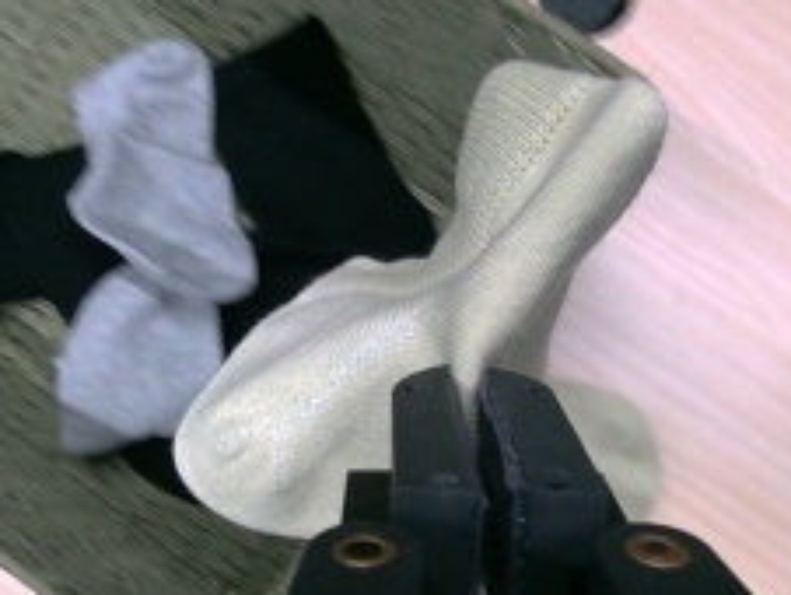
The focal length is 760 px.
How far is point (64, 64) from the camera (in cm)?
38.2
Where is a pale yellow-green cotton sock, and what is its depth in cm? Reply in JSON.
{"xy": [281, 428], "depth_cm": 14.6}
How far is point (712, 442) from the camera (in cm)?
36.1
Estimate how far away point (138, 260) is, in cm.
31.9
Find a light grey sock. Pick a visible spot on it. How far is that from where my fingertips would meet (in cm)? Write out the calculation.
Where the fingertips would meet: pixel (457, 429), depth ≈ 11.2 cm
Light grey sock: pixel (155, 190), depth ≈ 35.0 cm
Forward = object depth − fingertip depth = 35.0 − 11.2 = 23.8 cm
Right of the fingertips ≈ -12.0 cm
Down from the fingertips ≈ -9.6 cm
Total distance = √(forward² + right² + down²) = √(23.8² + (-12.0)² + (-9.6)²) = 28.3 cm
